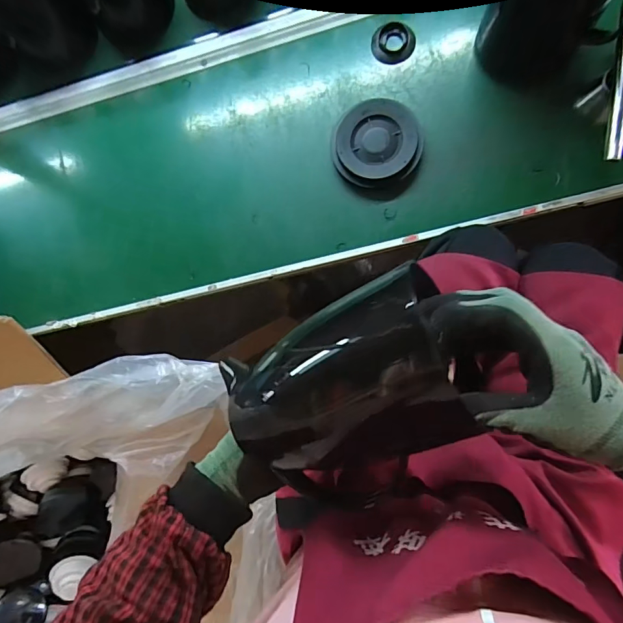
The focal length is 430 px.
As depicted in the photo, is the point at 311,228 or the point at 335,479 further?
the point at 311,228

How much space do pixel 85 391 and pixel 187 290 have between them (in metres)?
0.196

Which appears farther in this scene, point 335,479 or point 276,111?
point 276,111

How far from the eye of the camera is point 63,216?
68.6 cm

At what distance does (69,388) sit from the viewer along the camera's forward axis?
52.5 cm

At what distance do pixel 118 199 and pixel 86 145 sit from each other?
4.04 inches

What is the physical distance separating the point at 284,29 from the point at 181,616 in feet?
2.246

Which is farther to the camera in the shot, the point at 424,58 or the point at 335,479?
the point at 424,58

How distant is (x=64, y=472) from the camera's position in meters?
0.773

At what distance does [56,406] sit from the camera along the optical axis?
52.5 cm

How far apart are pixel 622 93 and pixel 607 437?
0.418m

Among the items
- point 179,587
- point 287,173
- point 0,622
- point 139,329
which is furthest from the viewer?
point 139,329

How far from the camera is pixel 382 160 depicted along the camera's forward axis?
56.9cm

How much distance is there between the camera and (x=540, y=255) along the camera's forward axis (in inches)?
22.04

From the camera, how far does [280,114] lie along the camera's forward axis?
60.9cm

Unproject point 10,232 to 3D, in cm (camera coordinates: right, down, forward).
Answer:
(-48.6, -12.7, 69.1)

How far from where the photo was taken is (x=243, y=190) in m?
0.626

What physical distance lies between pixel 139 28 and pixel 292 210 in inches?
13.06

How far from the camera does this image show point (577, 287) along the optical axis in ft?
1.662

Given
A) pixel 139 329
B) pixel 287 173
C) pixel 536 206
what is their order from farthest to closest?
pixel 139 329, pixel 287 173, pixel 536 206

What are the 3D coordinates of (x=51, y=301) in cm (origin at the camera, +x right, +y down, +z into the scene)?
(-41.2, -1.6, 68.0)

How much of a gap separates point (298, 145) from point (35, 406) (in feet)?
1.576

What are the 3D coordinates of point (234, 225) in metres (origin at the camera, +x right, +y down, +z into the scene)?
(-0.114, -0.127, 0.633)
